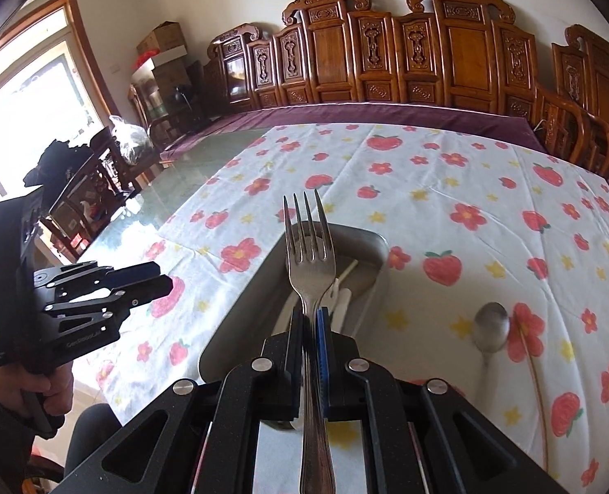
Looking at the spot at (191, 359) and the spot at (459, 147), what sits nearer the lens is the spot at (191, 359).
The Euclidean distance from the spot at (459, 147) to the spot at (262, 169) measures 17.1 inches.
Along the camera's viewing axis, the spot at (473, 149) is 16.5 inches out.
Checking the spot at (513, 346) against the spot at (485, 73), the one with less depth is the spot at (513, 346).
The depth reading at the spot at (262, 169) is 21.3 inches.
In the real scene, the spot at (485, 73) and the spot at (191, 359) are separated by 53.6 inches, point to point.
